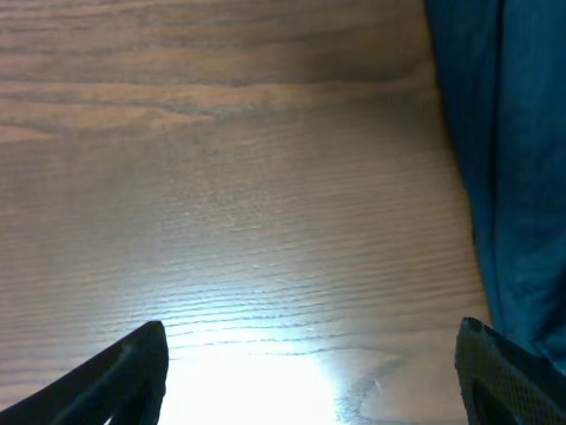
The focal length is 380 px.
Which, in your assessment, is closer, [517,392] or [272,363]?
[517,392]

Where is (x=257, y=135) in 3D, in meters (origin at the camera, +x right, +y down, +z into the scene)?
(-0.017, -0.052, 0.260)

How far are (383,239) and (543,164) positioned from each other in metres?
0.117

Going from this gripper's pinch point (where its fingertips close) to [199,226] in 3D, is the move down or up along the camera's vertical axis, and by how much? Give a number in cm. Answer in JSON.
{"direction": "up", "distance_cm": 2.5}

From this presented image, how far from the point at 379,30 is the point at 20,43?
0.237 meters

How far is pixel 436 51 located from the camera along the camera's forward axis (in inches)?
10.00

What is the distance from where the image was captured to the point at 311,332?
26.3 cm

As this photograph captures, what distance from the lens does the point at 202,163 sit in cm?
26.1

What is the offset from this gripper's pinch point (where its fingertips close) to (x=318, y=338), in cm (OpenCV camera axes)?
(1.9, 5.2, 16.8)

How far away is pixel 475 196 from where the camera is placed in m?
0.250

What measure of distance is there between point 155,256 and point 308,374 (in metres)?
0.132

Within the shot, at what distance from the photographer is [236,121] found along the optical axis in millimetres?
260

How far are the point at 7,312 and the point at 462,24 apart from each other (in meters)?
0.360

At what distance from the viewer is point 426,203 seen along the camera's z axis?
0.260 meters

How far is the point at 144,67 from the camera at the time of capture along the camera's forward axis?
0.849ft

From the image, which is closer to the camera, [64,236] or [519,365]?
[519,365]

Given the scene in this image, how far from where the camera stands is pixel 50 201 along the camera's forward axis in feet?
0.860

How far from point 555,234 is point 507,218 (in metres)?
0.035

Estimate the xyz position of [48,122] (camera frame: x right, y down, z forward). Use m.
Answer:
(-0.153, -0.059, 0.260)

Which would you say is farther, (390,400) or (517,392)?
(390,400)

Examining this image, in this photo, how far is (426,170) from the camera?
25.9 centimetres

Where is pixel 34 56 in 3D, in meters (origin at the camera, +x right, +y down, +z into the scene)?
(-0.162, -0.102, 0.259)

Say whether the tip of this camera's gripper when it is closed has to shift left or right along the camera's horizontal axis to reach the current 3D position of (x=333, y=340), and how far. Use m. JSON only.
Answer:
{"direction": "right", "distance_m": 0.029}

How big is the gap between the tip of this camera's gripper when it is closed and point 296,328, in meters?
0.174

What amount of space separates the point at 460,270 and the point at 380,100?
0.430ft

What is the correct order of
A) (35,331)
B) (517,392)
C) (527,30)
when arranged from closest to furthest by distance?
(517,392), (527,30), (35,331)

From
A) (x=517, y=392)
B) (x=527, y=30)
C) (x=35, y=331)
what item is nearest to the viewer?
(x=517, y=392)
